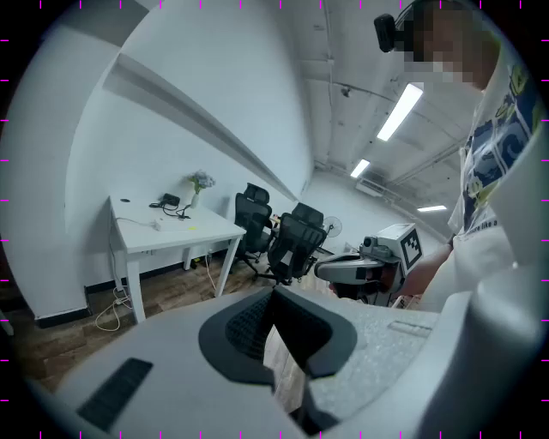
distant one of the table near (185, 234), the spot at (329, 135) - the spot at (329, 135)
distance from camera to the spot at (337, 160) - 449cm
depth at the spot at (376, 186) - 425cm
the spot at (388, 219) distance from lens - 445cm
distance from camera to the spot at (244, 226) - 171cm
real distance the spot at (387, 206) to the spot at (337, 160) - 294cm
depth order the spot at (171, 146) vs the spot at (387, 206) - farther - the spot at (387, 206)
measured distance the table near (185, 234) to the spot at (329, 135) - 408cm
